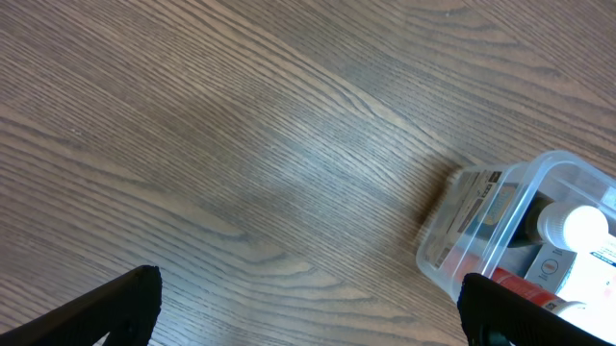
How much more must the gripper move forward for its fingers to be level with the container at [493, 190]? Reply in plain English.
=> Approximately 12.9 cm.
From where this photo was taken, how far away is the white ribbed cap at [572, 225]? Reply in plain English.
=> Somewhere near 18.6 cm.
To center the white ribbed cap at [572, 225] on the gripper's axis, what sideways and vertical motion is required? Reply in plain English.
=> Move the gripper 15.9 cm to the right and 3.7 cm down.
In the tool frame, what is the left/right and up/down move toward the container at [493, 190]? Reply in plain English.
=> The alignment correction needed for the container at [493, 190] in gripper coordinates is 13.6 cm to the right and 3.9 cm down.
